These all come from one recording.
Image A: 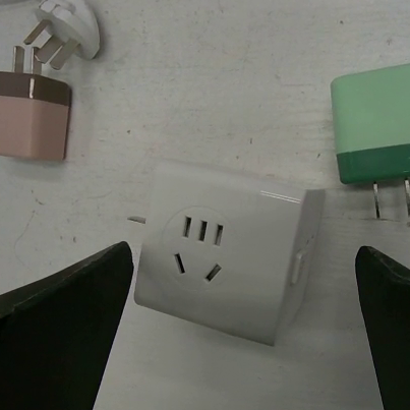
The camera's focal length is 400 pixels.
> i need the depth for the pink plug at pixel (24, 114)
206 mm
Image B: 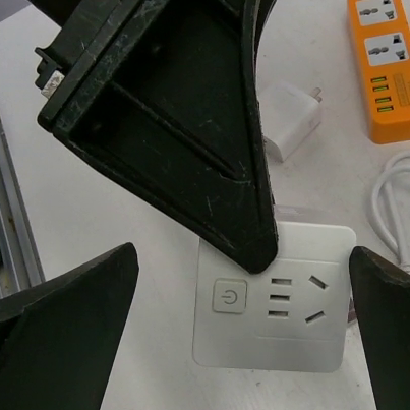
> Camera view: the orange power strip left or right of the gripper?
right
